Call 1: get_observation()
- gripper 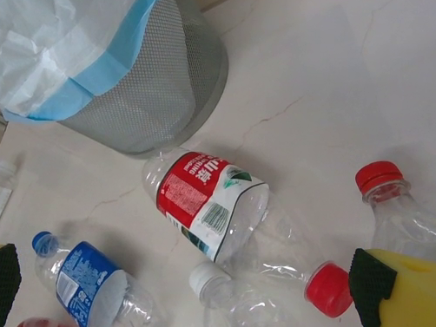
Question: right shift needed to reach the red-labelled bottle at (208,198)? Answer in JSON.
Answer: {"estimate": true}

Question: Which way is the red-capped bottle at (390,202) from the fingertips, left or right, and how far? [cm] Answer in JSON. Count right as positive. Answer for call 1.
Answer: {"right_cm": 14.4}

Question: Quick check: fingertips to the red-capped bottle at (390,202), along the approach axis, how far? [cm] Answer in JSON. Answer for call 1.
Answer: {"estimate_cm": 12.4}

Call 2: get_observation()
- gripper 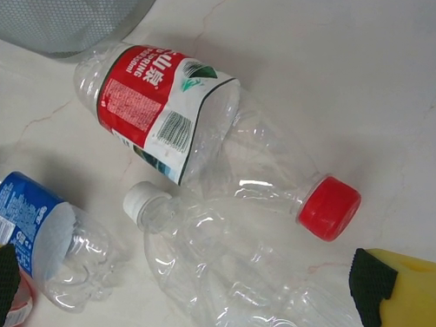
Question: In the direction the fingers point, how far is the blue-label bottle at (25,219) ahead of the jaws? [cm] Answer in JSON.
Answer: {"estimate_cm": 15.8}

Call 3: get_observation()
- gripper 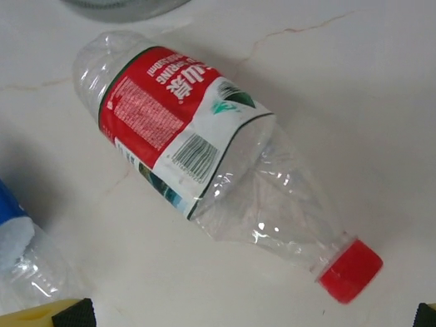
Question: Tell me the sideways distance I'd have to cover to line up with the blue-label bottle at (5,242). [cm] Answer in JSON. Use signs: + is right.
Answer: {"right_cm": -16.4}

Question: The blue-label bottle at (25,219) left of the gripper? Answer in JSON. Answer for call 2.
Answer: {"estimate": true}

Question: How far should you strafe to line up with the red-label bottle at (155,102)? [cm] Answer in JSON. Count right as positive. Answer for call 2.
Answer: {"right_cm": -2.0}

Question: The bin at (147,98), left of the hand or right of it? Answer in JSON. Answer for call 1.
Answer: {"estimate": "left"}

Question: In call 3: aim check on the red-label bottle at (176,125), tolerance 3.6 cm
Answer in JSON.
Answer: {"estimate": false}

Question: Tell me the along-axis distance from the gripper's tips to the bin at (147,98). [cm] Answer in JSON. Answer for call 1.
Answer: {"estimate_cm": 28.6}

